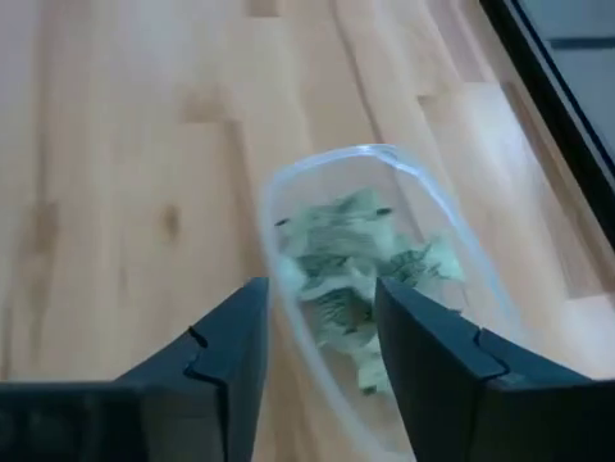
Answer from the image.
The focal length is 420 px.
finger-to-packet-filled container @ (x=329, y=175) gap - 164 millimetres
